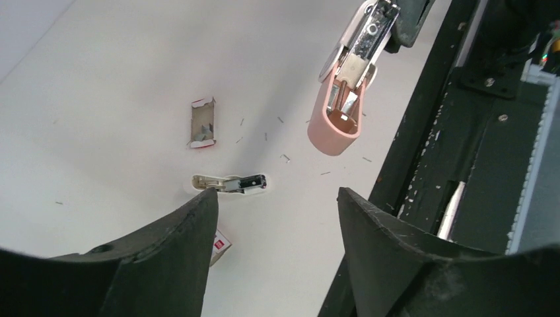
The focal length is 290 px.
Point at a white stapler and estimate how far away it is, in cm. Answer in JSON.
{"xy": [227, 183], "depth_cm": 37.8}
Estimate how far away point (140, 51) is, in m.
0.513
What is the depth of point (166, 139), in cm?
44.0
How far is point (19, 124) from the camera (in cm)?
49.7
